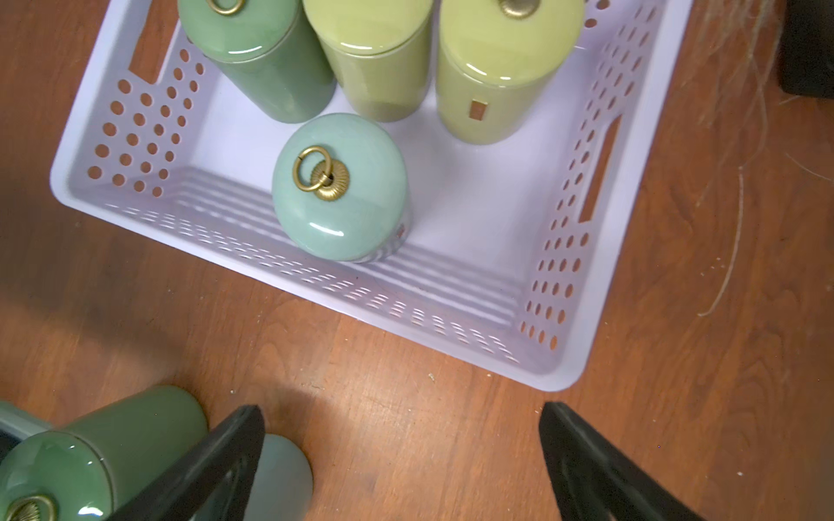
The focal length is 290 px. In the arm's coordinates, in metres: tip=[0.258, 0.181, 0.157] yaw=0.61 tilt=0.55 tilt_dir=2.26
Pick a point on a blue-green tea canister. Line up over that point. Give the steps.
Blue-green tea canister: pixel (343, 214)
Going straight down, the gripper lands at: (416, 338)
Error right in the image ~ -0.037 m
Error up in the image ~ 0.076 m
Image right, in the arm's axes = (cos(yaw), sin(yaw)) = (cos(0.61), sin(0.61)) = (0.820, 0.573)
Image up, in the arm's axes = (-sin(yaw), cos(yaw)) = (-0.573, 0.820)
Move = error right * image right + error up * image up = -0.037 * (0.820, 0.573) + 0.076 * (-0.573, 0.820) = (-0.074, 0.041) m
New position = tip + move = (0.258, 0.181) + (-0.074, 0.041) = (0.184, 0.222) m
Length of the move = sqrt((-0.074)**2 + 0.041**2) = 0.085 m
Lined up already (within 0.02 m)? 0.085 >= 0.02, so no
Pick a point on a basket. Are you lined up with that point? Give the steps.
Basket: pixel (491, 288)
Going straight down, the gripper lands at: (416, 338)
Error right in the image ~ 0.061 m
Error up in the image ~ 0.039 m
Image right, in the arm's axes = (cos(yaw), sin(yaw)) = (cos(0.61), sin(0.61)) = (0.820, 0.573)
Image up, in the arm's axes = (-sin(yaw), cos(yaw)) = (-0.573, 0.820)
Move = error right * image right + error up * image up = 0.061 * (0.820, 0.573) + 0.039 * (-0.573, 0.820) = (0.028, 0.067) m
New position = tip + move = (0.258, 0.181) + (0.028, 0.067) = (0.286, 0.248) m
Length of the move = sqrt(0.028**2 + 0.067**2) = 0.073 m
Lined up (within 0.02 m)? 0.073 >= 0.02, so no
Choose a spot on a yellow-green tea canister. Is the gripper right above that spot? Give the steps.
Yellow-green tea canister: pixel (375, 35)
Going straight down, the gripper lands at: (416, 338)
Error right in the image ~ -0.023 m
Error up in the image ~ 0.173 m
Image right, in the arm's axes = (cos(yaw), sin(yaw)) = (cos(0.61), sin(0.61)) = (0.820, 0.573)
Image up, in the arm's axes = (-sin(yaw), cos(yaw)) = (-0.573, 0.820)
Move = error right * image right + error up * image up = -0.023 * (0.820, 0.573) + 0.173 * (-0.573, 0.820) = (-0.118, 0.129) m
New position = tip + move = (0.258, 0.181) + (-0.118, 0.129) = (0.140, 0.310) m
Length of the move = sqrt((-0.118)**2 + 0.129**2) = 0.175 m
Lined up (within 0.02 m)? 0.175 >= 0.02, so no
